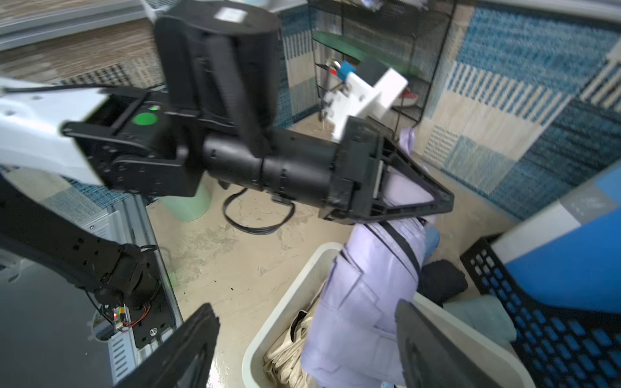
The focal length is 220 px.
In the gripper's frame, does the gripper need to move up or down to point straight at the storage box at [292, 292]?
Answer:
down
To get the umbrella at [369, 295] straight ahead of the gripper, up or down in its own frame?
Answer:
down
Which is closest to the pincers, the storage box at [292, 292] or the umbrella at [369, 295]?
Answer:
the umbrella
